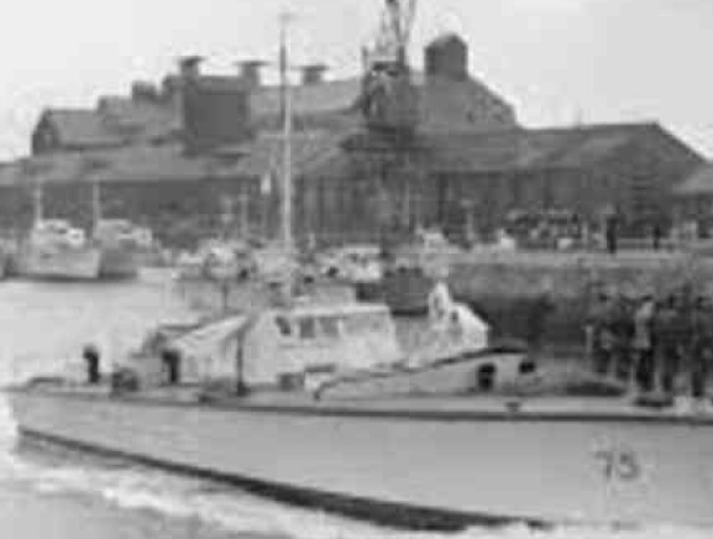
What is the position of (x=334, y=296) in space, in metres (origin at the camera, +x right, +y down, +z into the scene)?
(-0.36, 0.44, 35.17)

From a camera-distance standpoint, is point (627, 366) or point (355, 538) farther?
point (627, 366)

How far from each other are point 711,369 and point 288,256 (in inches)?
648

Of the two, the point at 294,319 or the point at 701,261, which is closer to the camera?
the point at 294,319

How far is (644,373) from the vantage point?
2566 centimetres

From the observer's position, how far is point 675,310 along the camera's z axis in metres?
42.3

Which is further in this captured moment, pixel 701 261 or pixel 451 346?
pixel 701 261

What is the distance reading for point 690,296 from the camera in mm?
49389

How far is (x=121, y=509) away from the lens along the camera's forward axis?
27.8 m

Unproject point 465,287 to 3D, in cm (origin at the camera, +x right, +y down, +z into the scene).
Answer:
(348, 57, 6855)

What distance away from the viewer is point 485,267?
68899 millimetres

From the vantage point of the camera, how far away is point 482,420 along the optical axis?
2409 cm

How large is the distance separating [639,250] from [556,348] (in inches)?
383

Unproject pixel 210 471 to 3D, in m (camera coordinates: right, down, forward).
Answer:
(-1.89, 2.62, 27.94)

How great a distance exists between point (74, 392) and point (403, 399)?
8.01 metres

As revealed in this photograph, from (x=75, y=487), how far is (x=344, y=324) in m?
4.55

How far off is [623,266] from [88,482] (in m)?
32.9

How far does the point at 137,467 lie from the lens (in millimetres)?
29800

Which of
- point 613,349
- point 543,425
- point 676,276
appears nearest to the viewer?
point 543,425

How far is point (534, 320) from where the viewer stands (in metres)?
61.9

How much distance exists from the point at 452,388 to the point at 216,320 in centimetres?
616

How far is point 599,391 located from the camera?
2449 cm

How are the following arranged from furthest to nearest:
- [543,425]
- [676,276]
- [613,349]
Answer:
1. [676,276]
2. [613,349]
3. [543,425]
